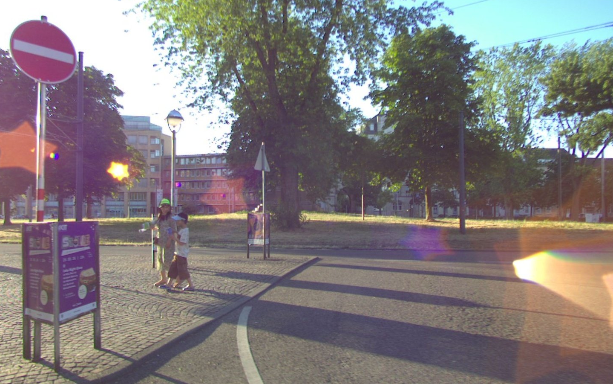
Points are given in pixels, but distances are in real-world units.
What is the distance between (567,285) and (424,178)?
73.1ft

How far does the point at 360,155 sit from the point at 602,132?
63.3 feet

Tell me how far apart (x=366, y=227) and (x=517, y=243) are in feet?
31.7

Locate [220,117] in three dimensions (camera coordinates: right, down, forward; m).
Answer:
(-5.56, -4.65, 27.05)

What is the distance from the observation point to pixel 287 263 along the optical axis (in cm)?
1082

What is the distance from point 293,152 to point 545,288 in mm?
15029

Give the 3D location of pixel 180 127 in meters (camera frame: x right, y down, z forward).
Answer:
(-3.13, -1.56, 10.38)

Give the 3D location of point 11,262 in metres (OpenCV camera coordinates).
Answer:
(-8.31, 1.93, 11.26)

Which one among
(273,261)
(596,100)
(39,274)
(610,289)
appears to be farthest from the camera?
(596,100)

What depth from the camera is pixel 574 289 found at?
759 cm

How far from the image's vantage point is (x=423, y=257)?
1424 centimetres

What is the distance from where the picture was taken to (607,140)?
1399 inches

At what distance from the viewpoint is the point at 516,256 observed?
1505 centimetres

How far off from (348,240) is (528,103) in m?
50.3

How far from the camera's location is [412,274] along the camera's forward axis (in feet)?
30.2

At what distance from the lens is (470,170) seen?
2940 cm

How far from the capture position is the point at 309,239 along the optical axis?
21835 mm

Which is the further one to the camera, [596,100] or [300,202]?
[596,100]

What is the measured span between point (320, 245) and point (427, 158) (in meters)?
12.9

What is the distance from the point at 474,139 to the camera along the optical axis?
30.3 metres

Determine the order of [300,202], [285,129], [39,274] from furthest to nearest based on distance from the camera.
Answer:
[300,202] > [285,129] > [39,274]

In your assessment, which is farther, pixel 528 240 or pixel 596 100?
pixel 596 100
